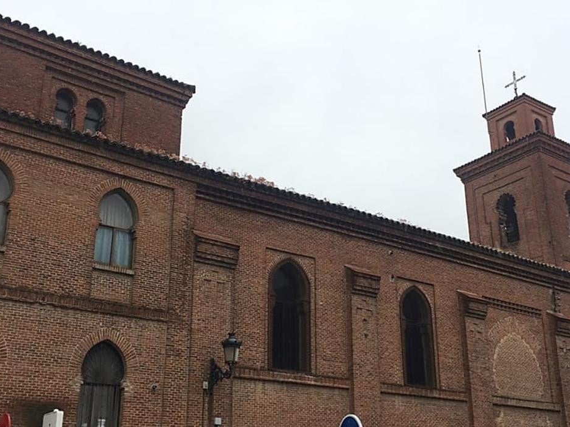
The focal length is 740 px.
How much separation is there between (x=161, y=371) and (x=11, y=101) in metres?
7.79

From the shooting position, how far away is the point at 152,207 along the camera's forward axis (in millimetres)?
15844

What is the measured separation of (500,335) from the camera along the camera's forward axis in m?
21.8

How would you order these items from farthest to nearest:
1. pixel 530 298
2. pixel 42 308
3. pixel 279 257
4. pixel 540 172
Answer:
1. pixel 540 172
2. pixel 530 298
3. pixel 279 257
4. pixel 42 308

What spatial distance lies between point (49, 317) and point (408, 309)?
33.3 feet

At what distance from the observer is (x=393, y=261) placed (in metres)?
20.1

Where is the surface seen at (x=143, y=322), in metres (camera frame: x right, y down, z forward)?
(-2.82, 2.17, 14.87)

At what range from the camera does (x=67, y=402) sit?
1357 cm

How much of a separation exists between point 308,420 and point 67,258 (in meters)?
6.58

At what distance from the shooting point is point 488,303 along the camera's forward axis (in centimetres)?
2184

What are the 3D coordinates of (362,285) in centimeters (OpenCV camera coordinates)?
(198, 185, 1888)

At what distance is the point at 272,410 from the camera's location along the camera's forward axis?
53.7 ft

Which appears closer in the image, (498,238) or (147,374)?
(147,374)

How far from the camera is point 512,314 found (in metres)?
22.6

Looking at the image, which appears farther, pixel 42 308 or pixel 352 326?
pixel 352 326

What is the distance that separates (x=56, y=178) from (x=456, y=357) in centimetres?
1186

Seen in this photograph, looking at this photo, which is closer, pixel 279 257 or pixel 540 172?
pixel 279 257

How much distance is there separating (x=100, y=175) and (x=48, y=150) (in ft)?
3.79

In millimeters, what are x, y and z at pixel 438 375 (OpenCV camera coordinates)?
(4105, 4360, 19858)

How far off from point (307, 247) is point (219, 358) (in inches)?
155

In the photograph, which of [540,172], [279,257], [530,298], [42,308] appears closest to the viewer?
[42,308]

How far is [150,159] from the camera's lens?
1599cm

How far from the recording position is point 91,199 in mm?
15057
